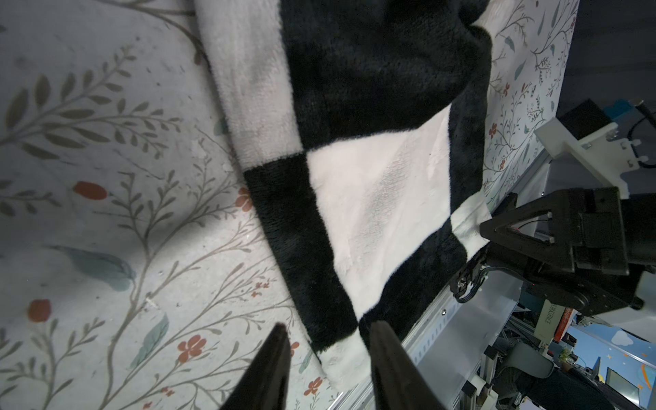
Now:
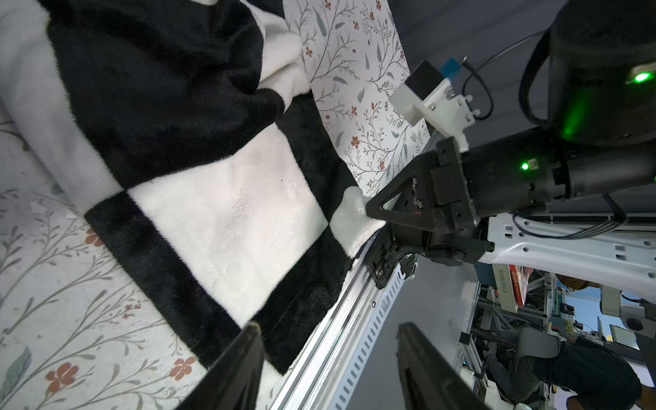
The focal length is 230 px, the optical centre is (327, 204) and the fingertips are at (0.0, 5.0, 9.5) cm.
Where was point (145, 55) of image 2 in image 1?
out of view
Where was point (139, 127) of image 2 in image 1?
[352, 59]
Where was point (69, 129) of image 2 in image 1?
[267, 44]
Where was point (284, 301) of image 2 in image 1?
[391, 295]
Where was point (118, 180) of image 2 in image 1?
[301, 136]
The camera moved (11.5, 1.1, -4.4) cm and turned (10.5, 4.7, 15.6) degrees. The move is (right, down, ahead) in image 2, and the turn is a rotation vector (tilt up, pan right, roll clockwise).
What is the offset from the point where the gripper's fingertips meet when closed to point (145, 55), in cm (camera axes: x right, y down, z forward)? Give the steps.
Match in image 1: out of view, so can't triangulate
Depth ≈ 17.1 cm
Right of the camera ≈ -13.5 cm
Down from the camera ≈ -10.4 cm
From the fingertips = (right, down, depth) − fingertips = (-13.5, -10.4, 17.1) − (0.0, 5.0, 9.5) = (-13.5, -15.4, 7.6) cm
Between the fingers? no
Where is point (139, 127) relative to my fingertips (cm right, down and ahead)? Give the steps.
Match in image 1: (352, 59)
Lens distortion: small
Corrected for the turn = (352, 59) rotated by (-10.5, -4.7, -15.6) degrees = (301, 113)
Shift in x = 301 − 139 = 162 px
Pixels from centre = 301 − 327 = -26 px
Depth = (focal length × move right − pixels from centre × move ahead) ÷ shift = (230 × 11.5 − (-26) × (-4.4)) ÷ 162 = (2645 − 114.4) ÷ 162 = 2530.6 ÷ 162 = 15.6 cm
Right of the camera ≈ -12.8 cm
Down from the camera ≈ -4.9 cm
From the fingertips = (right, down, depth) − fingertips = (-12.8, -4.9, 15.6) − (0.0, 5.0, 9.5) = (-12.8, -9.9, 6.1) cm
Between the fingers? no
